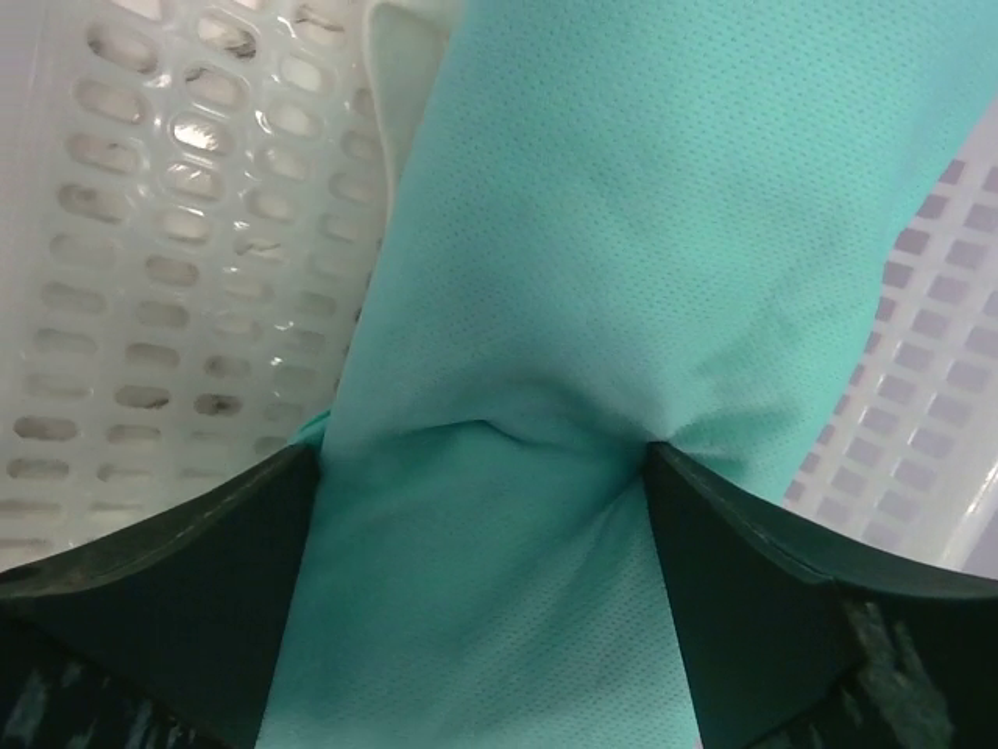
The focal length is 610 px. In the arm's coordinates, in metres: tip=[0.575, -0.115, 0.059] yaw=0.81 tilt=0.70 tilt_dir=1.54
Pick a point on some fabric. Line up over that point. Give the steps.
Fabric: at (657, 195)
Going straight down, the gripper lands at: (478, 458)
Error right in the image ≈ 0.024 m
Error up in the image ≈ 0.063 m
Image right, in the arm's axes = (cos(yaw), sin(yaw)) = (cos(0.81), sin(0.81)) = (0.689, 0.724)
Image up, in the arm's axes = (-sin(yaw), cos(yaw)) = (-0.724, 0.689)
Move = error right · image right + error up · image up = 0.024 · (0.689, 0.724) + 0.063 · (-0.724, 0.689) = (-0.029, 0.061) m
New position = tip + move = (0.575, -0.115) + (-0.029, 0.061) = (0.546, -0.054) m
Distance to move = √((-0.029)² + 0.061²) = 0.068 m
Lined up to begin with (within 0.02 m)? 0.068 ≥ 0.02, so no
